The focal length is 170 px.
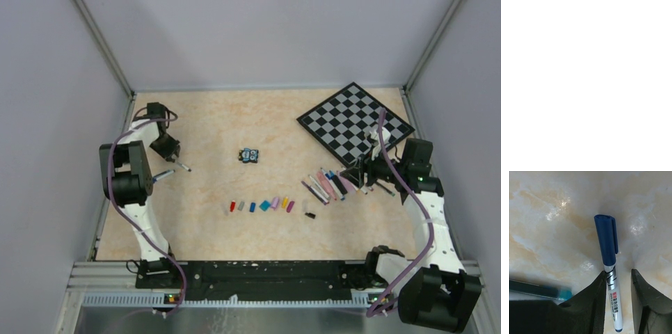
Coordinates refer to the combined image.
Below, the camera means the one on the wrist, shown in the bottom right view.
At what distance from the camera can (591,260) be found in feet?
0.473

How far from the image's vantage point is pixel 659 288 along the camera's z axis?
162mm

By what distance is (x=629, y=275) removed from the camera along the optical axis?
153mm

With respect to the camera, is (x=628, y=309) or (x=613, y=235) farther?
(x=628, y=309)

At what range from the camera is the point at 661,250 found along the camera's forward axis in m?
0.137

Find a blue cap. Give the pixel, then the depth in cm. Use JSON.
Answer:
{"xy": [610, 259], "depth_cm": 13.4}

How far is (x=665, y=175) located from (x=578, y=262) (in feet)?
0.309

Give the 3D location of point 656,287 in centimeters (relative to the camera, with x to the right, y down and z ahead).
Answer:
(6.8, 3.6, 16.2)

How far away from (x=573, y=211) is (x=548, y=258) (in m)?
0.047

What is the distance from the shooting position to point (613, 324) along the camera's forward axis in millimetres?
196

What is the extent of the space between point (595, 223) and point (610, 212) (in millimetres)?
14

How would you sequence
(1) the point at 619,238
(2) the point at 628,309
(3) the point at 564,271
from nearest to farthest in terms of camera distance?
1. (1) the point at 619,238
2. (3) the point at 564,271
3. (2) the point at 628,309

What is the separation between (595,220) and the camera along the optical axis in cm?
11.8

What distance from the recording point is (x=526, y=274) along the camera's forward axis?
0.507 ft

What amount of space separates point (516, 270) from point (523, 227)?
0.139ft

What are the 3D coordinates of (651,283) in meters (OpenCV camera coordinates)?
(0.061, 0.031, 0.158)

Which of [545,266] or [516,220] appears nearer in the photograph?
[516,220]

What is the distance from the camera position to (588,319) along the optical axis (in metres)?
0.063
